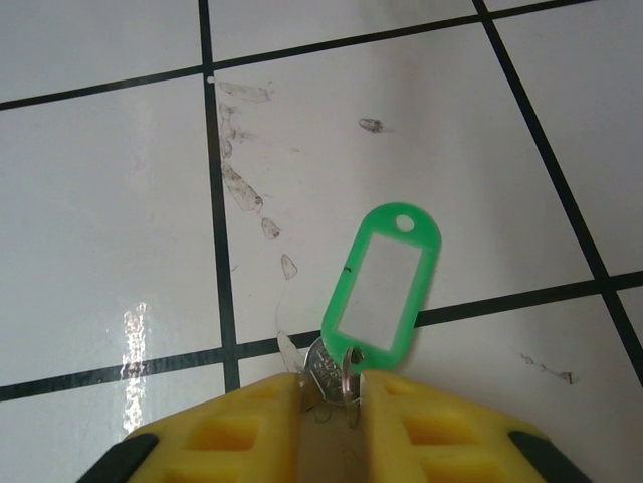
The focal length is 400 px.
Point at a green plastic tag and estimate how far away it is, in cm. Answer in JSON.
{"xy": [374, 307], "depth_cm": 10.5}
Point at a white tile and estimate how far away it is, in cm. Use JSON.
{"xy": [108, 274], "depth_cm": 11.4}
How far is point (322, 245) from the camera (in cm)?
11.3
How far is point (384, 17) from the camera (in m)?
0.143
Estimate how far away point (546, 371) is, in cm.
9.7
